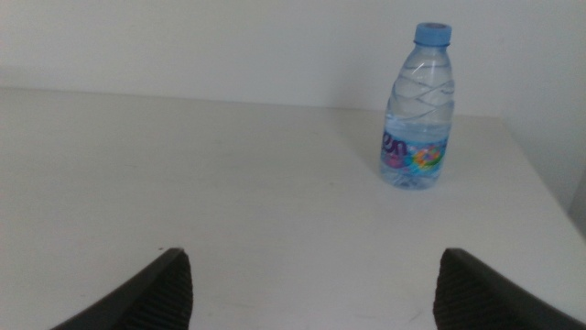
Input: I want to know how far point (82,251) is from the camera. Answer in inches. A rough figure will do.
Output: About 14 in.
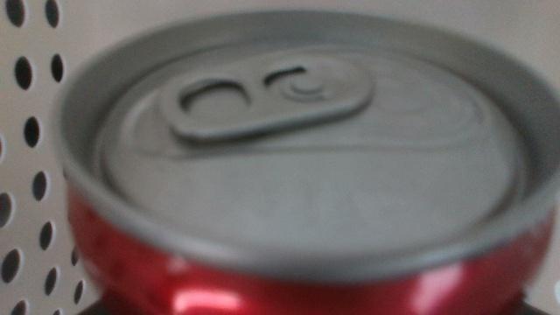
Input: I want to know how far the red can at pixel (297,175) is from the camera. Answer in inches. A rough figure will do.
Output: About 6 in.
